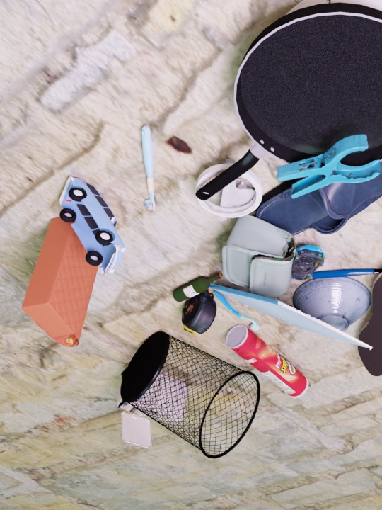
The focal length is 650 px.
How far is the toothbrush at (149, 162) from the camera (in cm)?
91.1
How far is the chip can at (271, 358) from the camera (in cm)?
125.7
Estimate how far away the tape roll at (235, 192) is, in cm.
90.1
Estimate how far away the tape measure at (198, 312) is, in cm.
112.6
